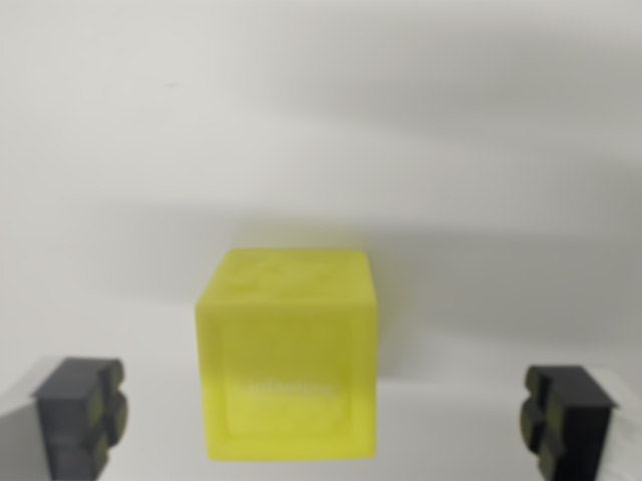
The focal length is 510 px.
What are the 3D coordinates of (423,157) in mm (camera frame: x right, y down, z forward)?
(36, -32, 190)

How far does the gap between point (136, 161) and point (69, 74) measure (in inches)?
1.45

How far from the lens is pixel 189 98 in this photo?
0.184m

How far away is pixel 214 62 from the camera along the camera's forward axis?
7.11 inches

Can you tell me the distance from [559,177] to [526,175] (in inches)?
0.49

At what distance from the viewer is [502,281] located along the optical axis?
0.671 ft

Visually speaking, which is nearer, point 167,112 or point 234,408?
point 234,408

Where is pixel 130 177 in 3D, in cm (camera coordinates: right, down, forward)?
(-7.4, -2.4, 19.2)

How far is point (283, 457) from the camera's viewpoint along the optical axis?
16.7 centimetres

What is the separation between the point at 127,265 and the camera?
20.1 cm

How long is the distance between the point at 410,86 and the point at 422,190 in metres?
0.038

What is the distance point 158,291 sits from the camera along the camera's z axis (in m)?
0.205

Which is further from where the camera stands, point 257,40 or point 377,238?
point 377,238

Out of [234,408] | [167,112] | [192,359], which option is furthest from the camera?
[192,359]

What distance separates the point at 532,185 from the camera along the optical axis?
19.4 cm

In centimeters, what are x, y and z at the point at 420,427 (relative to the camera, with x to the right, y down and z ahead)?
(4.0, 8.1, 22.4)

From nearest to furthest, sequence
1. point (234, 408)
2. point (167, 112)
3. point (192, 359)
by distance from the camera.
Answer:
point (234, 408), point (167, 112), point (192, 359)

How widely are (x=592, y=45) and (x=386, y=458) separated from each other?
185 millimetres

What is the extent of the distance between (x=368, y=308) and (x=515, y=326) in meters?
0.088

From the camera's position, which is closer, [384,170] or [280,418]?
[280,418]

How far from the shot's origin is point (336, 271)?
179 millimetres

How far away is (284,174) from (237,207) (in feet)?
0.074

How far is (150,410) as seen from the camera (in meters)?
0.220
